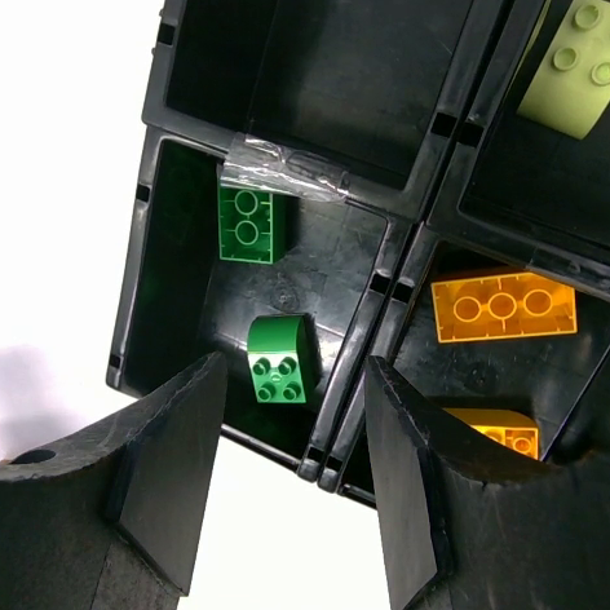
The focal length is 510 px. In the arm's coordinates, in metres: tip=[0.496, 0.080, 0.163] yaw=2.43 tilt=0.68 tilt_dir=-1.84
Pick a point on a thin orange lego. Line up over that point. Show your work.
Thin orange lego: pixel (509, 305)
Where the gripper would land: (351, 307)
Offset right in the image ~ 0.063 m
Offset up in the image ~ -0.008 m
Image right, in the arm's axes = (cos(yaw), sin(yaw)) = (cos(2.43), sin(2.43)) = (-0.757, 0.653)
Image up, in the arm's axes = (-sin(yaw), cos(yaw)) = (-0.653, -0.757)
Move = offset right * image right + offset up * image up = 0.063 * (-0.757, 0.653) + (-0.008) * (-0.653, -0.757) = (-0.042, 0.047) m
Target = tip + move = (0.496, 0.080) + (-0.042, 0.047) = (0.454, 0.127) m
Distance to move = sqrt((-0.042)**2 + 0.047**2) = 0.063 m
Lined up before the move (within 0.02 m)? 0.063 >= 0.02, so no
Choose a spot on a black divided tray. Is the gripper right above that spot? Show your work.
Black divided tray: pixel (604, 388)
Where the gripper would land: (351, 307)
Offset right in the image ~ 0.112 m
Offset up in the image ~ -0.052 m
Image right, in the arm's axes = (cos(yaw), sin(yaw)) = (cos(2.43), sin(2.43)) = (-0.757, 0.653)
Image up, in the arm's axes = (-sin(yaw), cos(yaw)) = (-0.653, -0.757)
Move = offset right * image right + offset up * image up = 0.112 * (-0.757, 0.653) + (-0.052) * (-0.653, -0.757) = (-0.051, 0.113) m
Target = tip + move = (0.496, 0.080) + (-0.051, 0.113) = (0.445, 0.193) m
Distance to move = sqrt((-0.051)**2 + 0.113**2) = 0.124 m
Lined up (within 0.02 m)? 0.124 >= 0.02, so no
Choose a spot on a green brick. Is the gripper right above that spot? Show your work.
Green brick: pixel (251, 215)
Where the gripper would land: (351, 307)
Offset right in the image ~ -0.069 m
Offset up in the image ~ 0.030 m
Image right, in the arm's axes = (cos(yaw), sin(yaw)) = (cos(2.43), sin(2.43)) = (-0.757, 0.653)
Image up, in the arm's axes = (-sin(yaw), cos(yaw)) = (-0.653, -0.757)
Move = offset right * image right + offset up * image up = -0.069 * (-0.757, 0.653) + 0.030 * (-0.653, -0.757) = (0.033, -0.068) m
Target = tip + move = (0.496, 0.080) + (0.033, -0.068) = (0.529, 0.012) m
Distance to move = sqrt(0.033**2 + (-0.068)**2) = 0.076 m
Lined up (within 0.02 m)? 0.076 >= 0.02, so no
